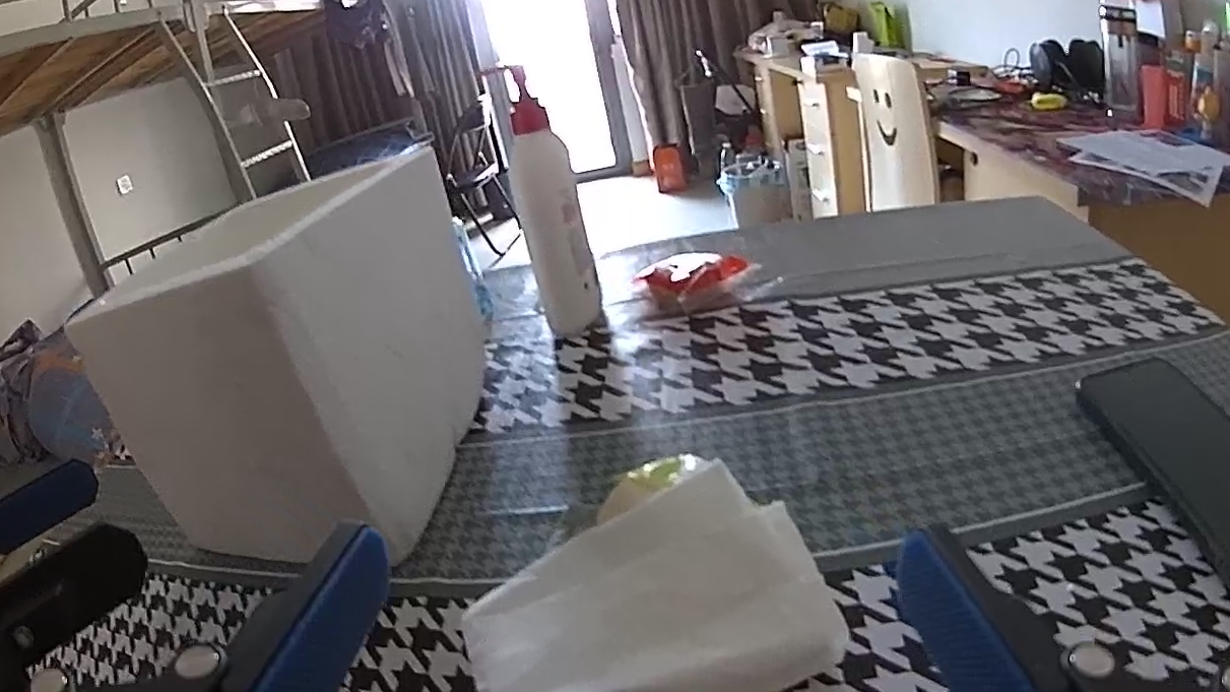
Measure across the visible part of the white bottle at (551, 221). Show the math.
Real size ≈ 17.3 cm
Endpoints: (521, 96), (579, 332)
Size in the image = √((579 - 521)² + (332 - 96)²) = 243 px
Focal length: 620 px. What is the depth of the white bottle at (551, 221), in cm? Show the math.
Depth = focal length × real size / size in the image = 620 × 17.3 / 243 = 44.1 cm
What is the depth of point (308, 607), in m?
0.080
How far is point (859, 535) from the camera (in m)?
0.244
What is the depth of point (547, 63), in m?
3.647
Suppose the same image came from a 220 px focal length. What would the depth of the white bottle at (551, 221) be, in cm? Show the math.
Depth = focal length × real size / size in the image = 220 × 17.3 / 243 = 15.7 cm
